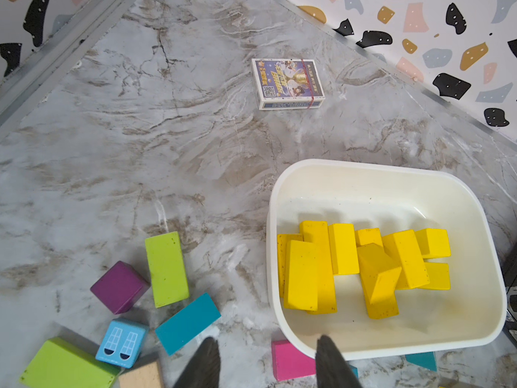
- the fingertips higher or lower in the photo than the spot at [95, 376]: higher
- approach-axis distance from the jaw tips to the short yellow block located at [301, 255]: 13 centimeters
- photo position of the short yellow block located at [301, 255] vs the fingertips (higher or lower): higher
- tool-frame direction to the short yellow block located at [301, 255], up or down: down
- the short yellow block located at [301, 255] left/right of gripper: right
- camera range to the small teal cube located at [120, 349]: 20 centimeters
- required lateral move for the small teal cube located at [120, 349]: left
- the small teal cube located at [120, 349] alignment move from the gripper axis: 12 centimeters to the left, 10 centimeters down
